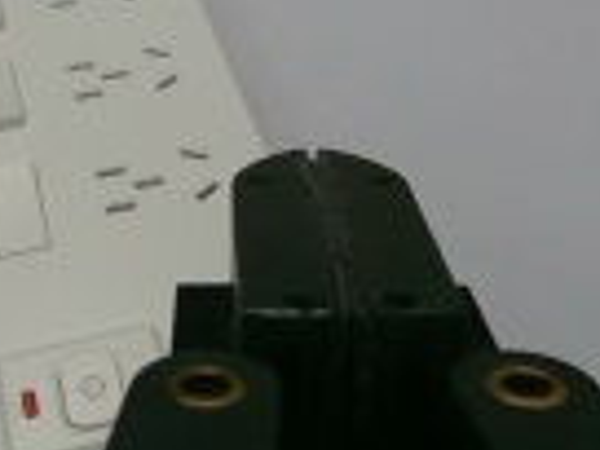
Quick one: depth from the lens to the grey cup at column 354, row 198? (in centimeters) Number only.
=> no grey cup in view
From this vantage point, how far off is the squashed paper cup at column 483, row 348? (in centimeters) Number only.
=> no squashed paper cup in this image
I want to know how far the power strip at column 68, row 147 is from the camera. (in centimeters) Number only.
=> 25.8
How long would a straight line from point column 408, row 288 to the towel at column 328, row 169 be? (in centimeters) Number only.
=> not in the image
